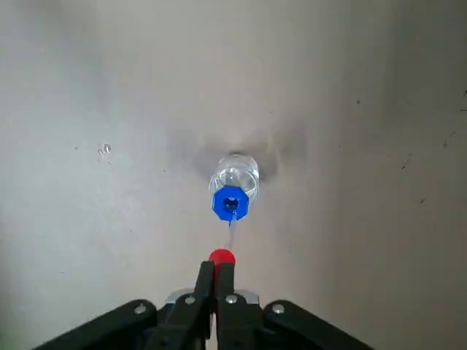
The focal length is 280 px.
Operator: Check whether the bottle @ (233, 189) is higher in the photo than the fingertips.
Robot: yep
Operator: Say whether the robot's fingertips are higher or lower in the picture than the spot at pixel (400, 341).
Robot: higher
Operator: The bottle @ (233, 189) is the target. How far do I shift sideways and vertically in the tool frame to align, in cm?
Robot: right by 0.7 cm and up by 2.9 cm
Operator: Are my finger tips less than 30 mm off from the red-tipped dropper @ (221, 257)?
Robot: yep
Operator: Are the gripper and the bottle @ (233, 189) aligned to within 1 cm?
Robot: nope
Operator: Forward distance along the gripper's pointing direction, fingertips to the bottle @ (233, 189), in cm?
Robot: ~11.7 cm
